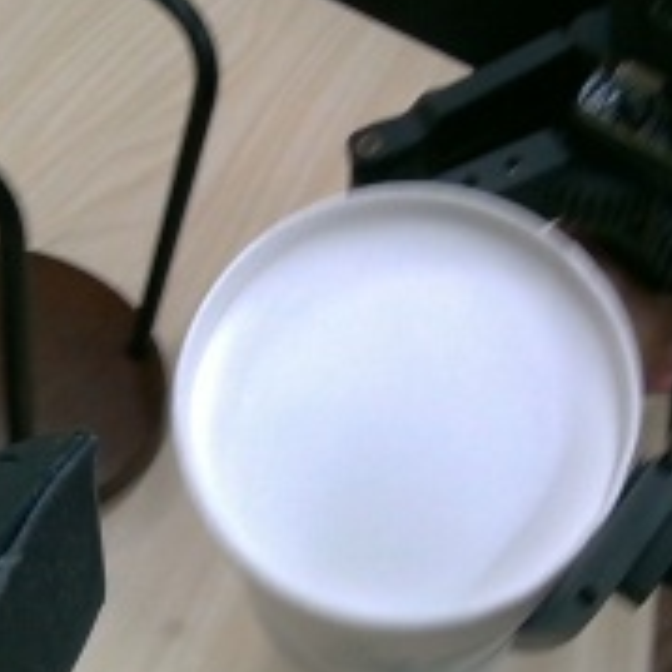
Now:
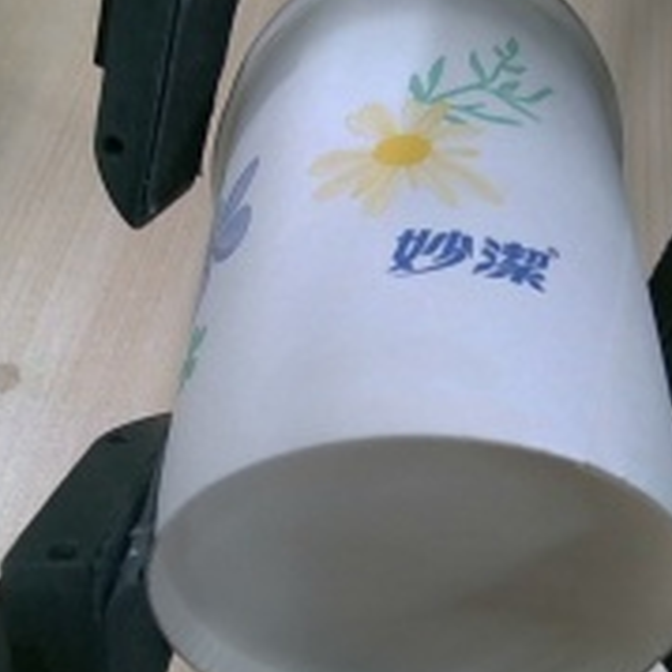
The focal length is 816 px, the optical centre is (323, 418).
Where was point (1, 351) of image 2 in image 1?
[175, 610]
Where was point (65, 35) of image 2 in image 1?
hidden
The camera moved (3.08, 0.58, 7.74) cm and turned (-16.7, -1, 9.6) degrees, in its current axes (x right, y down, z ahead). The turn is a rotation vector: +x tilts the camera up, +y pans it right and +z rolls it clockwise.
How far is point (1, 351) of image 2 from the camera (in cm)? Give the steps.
In image 1: (175, 610)
Lens distortion: small
Corrected for the turn = (175, 610) rotated by (16.7, 1, -9.6) degrees = (207, 390)
Shift in x = 207 − 1 = 206 px
Pixels from centre = 207 − 323 = -116 px
Depth = (focal length × move right − pixels from centre × move ahead) ÷ shift = (816 × 3.08 − (-116) × 7.74) ÷ 206 = (2513.28 − (-897.84)) ÷ 206 = 3411.12 ÷ 206 = 16.6 cm
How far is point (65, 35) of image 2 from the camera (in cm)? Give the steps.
In image 1: hidden, so can't triangulate
Depth ≈ 20.0 cm
